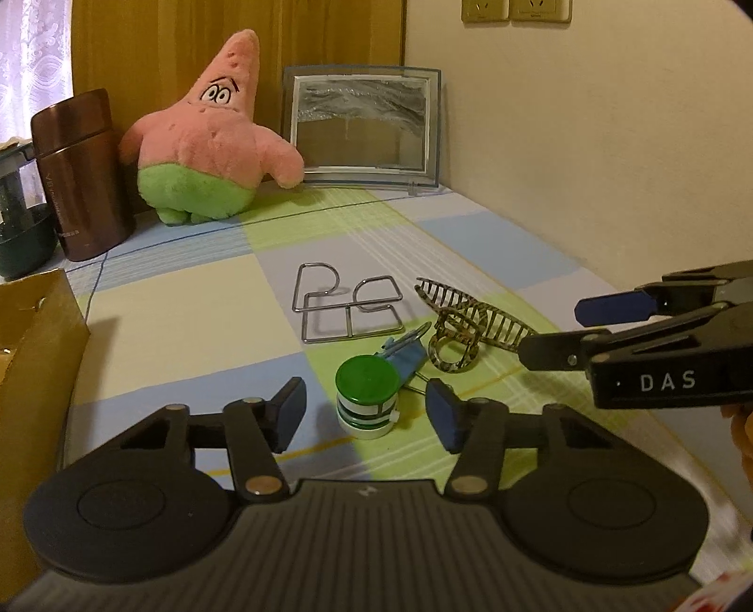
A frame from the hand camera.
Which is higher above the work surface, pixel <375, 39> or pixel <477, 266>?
It's pixel <375, 39>.
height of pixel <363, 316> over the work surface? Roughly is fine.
It's 0 cm up.
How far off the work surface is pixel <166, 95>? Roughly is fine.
Its height is 16 cm.
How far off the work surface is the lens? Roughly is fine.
It's 16 cm up.
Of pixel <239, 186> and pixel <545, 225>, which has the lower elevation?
It's pixel <545, 225>.
